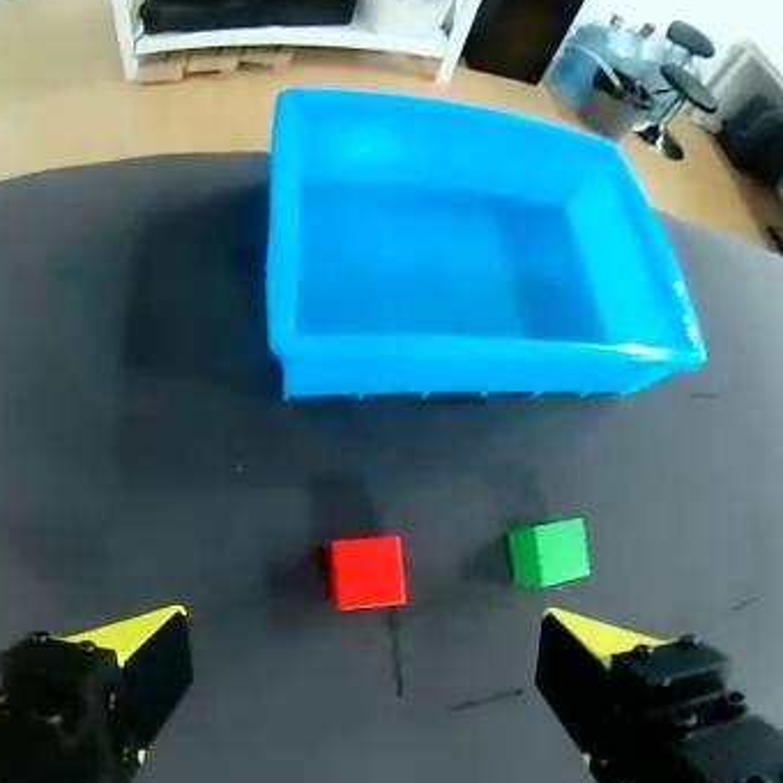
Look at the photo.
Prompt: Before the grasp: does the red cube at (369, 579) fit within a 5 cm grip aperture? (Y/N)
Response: Y

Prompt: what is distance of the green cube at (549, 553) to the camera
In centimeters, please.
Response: 22 cm

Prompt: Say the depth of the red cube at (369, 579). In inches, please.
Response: 8 in

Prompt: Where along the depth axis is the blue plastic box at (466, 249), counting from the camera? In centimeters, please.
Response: 29 cm

